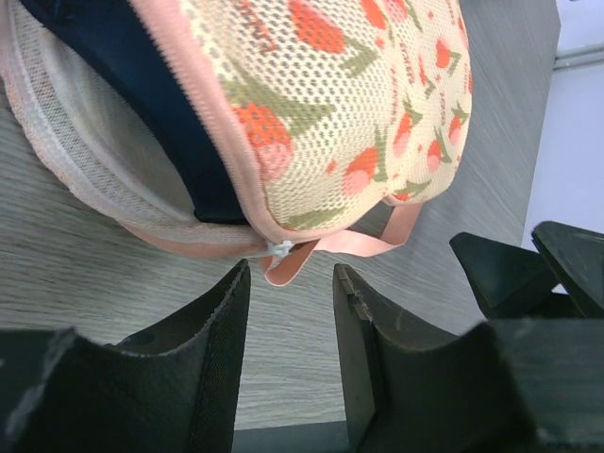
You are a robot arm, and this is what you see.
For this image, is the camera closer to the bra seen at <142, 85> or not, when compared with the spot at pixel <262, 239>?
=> yep
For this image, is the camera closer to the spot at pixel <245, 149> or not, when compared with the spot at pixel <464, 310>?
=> yep
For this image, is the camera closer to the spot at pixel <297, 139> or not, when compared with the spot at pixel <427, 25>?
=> yep
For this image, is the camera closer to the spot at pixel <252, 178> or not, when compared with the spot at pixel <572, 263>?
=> yep
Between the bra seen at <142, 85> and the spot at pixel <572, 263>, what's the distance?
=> 20.4 centimetres
